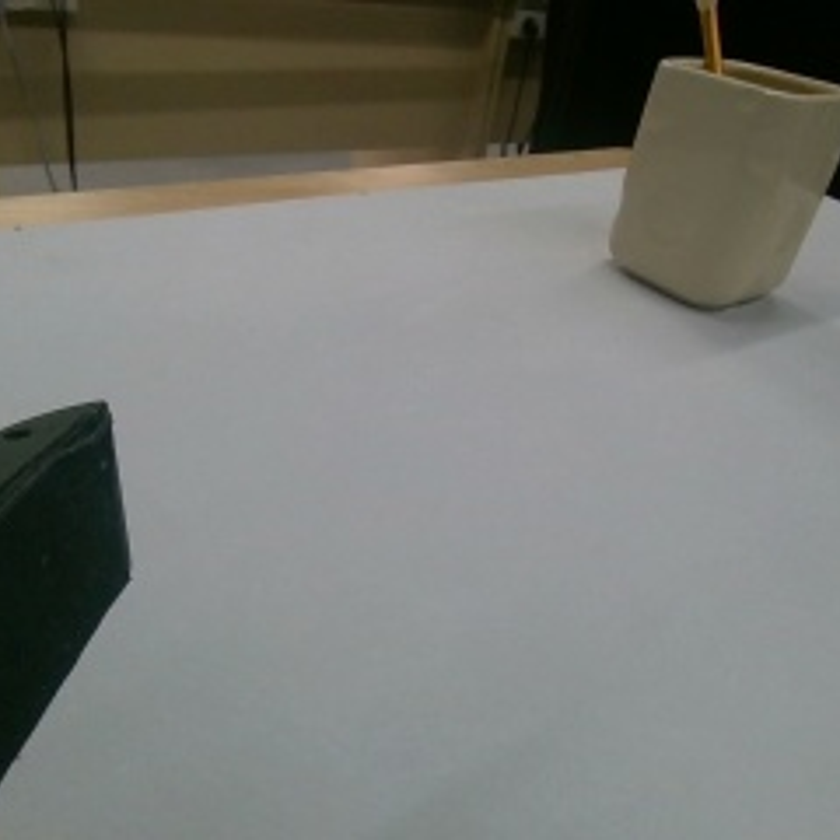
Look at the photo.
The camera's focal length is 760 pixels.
The breadth of the cup is about 9.4 centimetres.
The longest measurement of the cup is around 13.6 centimetres.
The scene depth at the cup is 35.5 centimetres.
